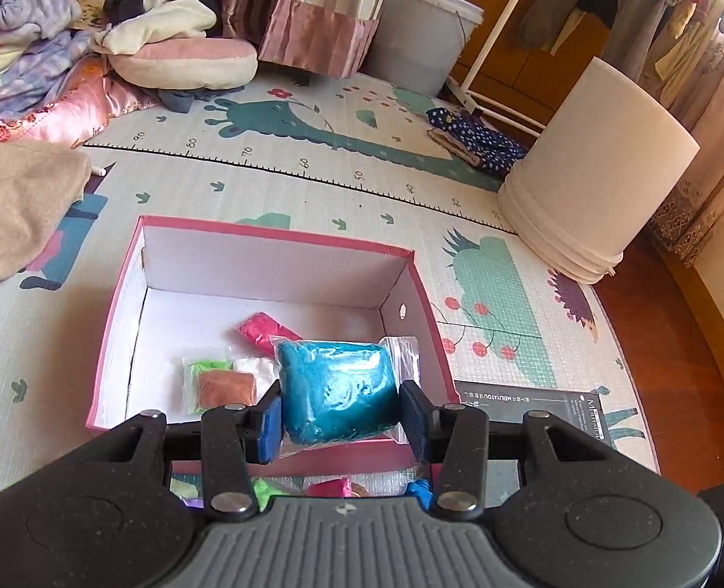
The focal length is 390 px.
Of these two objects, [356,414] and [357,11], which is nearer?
[356,414]

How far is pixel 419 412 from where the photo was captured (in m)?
0.111

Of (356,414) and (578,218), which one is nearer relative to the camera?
(356,414)

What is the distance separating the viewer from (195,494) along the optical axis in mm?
260

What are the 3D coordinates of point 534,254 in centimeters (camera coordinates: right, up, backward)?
(34.4, 7.8, -71.3)

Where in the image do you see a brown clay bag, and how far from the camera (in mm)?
(226, 389), 315 mm

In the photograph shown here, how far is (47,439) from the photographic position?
24.4 centimetres

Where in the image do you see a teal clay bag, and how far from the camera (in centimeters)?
(337,390), 12.8 centimeters

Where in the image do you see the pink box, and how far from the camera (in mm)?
(112,314), 251 mm

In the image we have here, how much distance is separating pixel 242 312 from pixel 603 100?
699mm

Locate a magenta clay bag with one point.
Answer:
(265, 332)

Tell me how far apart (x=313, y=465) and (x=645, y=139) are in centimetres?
71.4

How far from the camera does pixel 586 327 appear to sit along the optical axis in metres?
0.628

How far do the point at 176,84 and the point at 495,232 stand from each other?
2.212 feet

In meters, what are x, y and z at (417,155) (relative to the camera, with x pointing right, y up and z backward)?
(0.124, 0.303, -0.803)

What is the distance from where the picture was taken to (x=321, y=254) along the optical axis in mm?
386

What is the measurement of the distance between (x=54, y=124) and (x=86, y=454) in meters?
0.617

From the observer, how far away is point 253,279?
0.398 metres

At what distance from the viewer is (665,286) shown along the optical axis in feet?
3.235

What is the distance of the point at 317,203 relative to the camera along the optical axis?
0.577 meters
